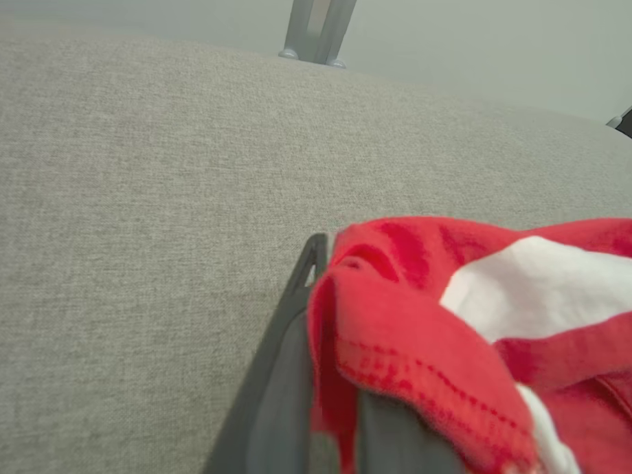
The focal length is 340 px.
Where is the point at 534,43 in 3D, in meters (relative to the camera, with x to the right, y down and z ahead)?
(0.452, -0.400, 0.657)

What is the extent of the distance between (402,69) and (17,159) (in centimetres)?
64.4

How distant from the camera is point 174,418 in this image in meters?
0.109

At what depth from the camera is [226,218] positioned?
0.514 ft

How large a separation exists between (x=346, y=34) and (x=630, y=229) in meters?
0.528

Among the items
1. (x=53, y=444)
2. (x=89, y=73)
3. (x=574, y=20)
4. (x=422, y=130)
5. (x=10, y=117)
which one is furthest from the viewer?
(x=574, y=20)

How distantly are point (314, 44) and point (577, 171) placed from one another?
45.2 cm

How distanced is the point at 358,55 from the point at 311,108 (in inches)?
17.15

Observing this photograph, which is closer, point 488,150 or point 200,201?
point 200,201

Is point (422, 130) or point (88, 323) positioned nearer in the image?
point (88, 323)

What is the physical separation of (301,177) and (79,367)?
12.9 cm

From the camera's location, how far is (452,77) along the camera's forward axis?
67.9 cm

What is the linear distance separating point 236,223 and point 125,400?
8.0 cm

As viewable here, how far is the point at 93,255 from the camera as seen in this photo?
0.130m

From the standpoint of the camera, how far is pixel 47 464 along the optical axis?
3.69 inches

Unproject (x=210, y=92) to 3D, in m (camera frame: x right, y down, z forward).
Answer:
(-0.068, -0.094, 0.213)

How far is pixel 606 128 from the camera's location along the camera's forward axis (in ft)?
1.496

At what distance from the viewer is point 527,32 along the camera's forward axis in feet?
2.071

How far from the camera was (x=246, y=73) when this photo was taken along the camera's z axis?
0.243 meters

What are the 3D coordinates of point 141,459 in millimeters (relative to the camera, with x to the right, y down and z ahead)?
(-52, 67, 101)

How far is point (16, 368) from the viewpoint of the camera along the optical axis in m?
0.103

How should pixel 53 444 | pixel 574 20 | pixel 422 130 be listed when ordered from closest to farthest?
pixel 53 444
pixel 422 130
pixel 574 20

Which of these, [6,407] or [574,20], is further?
[574,20]
